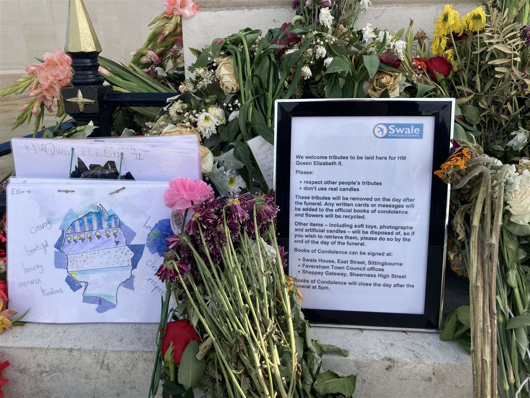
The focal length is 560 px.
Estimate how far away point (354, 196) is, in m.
0.831
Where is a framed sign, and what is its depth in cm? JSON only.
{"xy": [365, 208], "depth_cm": 83.1}
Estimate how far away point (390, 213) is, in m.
0.827
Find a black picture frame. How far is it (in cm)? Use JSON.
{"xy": [436, 198], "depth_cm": 81.3}
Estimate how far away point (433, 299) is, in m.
0.824
